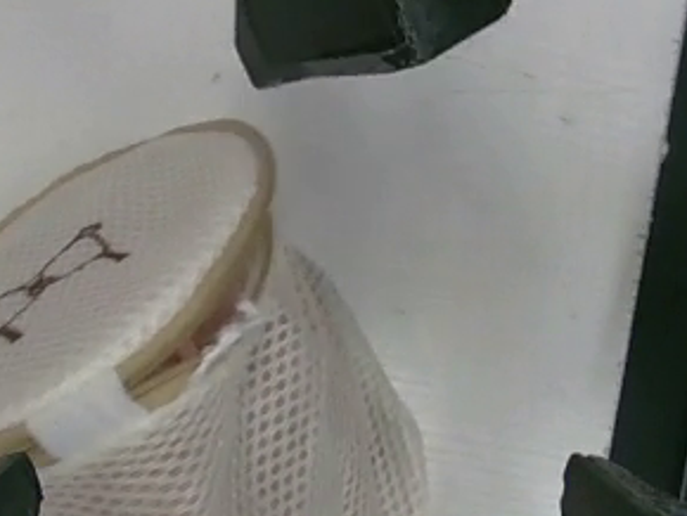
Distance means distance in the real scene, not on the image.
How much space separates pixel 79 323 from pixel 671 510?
167 mm

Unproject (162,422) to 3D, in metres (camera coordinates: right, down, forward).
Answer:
(-0.046, 0.042, 0.230)

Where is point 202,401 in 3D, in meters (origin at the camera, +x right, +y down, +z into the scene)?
(-0.037, 0.037, 0.238)

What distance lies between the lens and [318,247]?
367 mm

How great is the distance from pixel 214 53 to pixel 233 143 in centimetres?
10.6

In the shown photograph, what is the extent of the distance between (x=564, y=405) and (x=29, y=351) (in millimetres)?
207

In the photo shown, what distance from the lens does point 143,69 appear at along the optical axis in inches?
15.02

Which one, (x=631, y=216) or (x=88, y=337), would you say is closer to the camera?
(x=88, y=337)

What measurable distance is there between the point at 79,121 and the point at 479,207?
16.3 centimetres

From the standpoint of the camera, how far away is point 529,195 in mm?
376

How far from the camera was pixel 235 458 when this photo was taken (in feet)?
0.831

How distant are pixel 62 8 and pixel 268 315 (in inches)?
7.85

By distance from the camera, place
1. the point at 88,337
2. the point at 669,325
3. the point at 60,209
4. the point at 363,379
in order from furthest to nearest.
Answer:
the point at 669,325 → the point at 363,379 → the point at 60,209 → the point at 88,337

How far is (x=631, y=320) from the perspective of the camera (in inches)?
14.42

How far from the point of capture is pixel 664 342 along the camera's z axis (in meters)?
0.367

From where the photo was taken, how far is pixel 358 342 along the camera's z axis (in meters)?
0.347

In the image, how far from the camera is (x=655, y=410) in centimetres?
36.0

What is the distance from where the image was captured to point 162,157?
1.005ft

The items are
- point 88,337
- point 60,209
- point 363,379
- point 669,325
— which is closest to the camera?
point 88,337

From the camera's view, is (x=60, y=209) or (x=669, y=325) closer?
(x=60, y=209)

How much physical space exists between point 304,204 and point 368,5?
7.94 inches

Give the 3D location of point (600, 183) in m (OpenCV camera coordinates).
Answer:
(0.102, -0.029, 0.379)

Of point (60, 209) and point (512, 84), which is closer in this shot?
point (60, 209)
